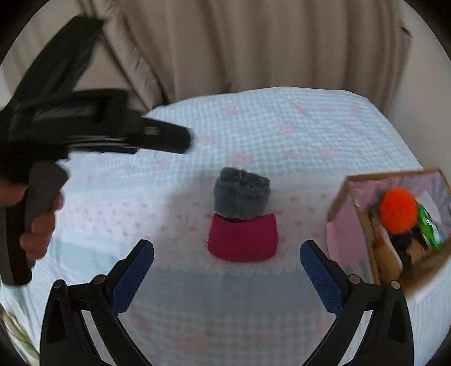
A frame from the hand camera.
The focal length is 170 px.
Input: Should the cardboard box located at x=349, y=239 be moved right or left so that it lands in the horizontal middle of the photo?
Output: Left
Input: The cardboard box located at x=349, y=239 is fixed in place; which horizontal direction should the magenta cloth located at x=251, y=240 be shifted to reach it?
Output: Right
